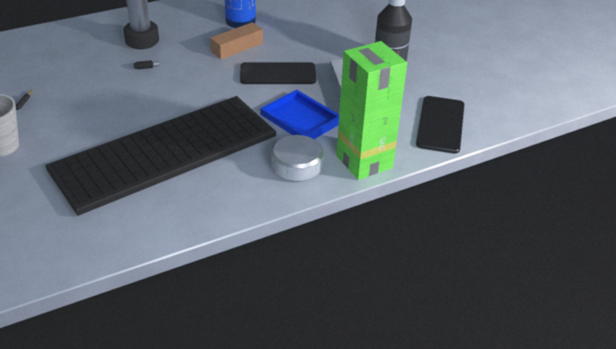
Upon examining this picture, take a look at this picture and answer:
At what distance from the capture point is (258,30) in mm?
1449

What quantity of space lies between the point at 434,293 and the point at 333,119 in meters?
1.082

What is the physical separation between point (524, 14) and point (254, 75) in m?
0.660

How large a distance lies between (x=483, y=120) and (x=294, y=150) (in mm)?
371

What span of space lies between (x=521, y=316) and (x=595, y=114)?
3.147 feet

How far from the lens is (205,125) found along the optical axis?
122.3cm

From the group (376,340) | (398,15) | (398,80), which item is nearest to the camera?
(398,80)

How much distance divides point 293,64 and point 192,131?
28.8cm

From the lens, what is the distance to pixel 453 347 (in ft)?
6.623

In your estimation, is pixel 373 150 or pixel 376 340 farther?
pixel 376 340

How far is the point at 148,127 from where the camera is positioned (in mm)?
1219

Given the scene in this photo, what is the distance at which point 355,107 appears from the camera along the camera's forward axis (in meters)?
1.085

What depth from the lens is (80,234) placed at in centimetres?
104.0

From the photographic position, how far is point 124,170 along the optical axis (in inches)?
44.35

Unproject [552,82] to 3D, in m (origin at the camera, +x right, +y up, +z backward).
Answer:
(0.477, 0.179, -1.390)

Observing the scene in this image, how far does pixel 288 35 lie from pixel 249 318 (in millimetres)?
926

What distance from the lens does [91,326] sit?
80.37 inches

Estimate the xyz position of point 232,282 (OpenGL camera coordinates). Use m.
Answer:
(-0.233, -0.331, -2.181)

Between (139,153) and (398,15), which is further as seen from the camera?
(398,15)

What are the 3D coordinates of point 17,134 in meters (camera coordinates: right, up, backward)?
(-0.480, 0.065, -1.175)

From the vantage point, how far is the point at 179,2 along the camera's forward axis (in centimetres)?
160.1

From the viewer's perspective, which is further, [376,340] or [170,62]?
[376,340]

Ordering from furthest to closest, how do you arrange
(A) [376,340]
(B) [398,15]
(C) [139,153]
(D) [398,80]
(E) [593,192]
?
1. (E) [593,192]
2. (A) [376,340]
3. (B) [398,15]
4. (C) [139,153]
5. (D) [398,80]
